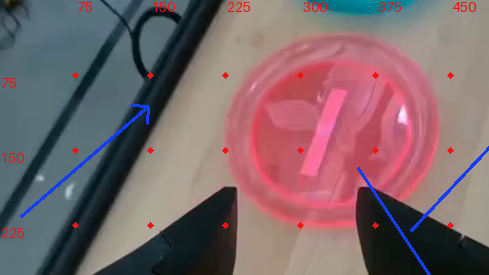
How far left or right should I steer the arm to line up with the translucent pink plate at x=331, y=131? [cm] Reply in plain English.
Looks like 3.9 centimetres to the right.

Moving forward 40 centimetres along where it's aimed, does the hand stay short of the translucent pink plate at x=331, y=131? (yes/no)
no

